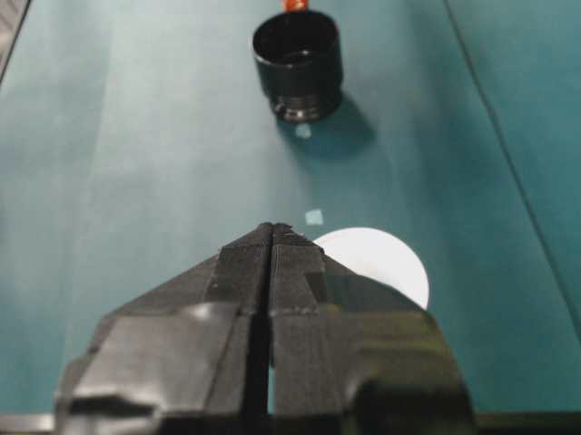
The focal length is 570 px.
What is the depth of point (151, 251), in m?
0.432
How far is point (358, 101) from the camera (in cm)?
49.6
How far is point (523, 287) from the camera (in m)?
0.369
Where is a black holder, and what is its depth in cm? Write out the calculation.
Position in the image: (297, 50)
Endpoints: (258, 71), (340, 62)
Size in the image = √((340 - 258)² + (71 - 62)²) = 82 px
Real size ≈ 6.7 cm
Depth = focal length × real size / size in the image = 570 × 6.7 / 82 = 46.6 cm
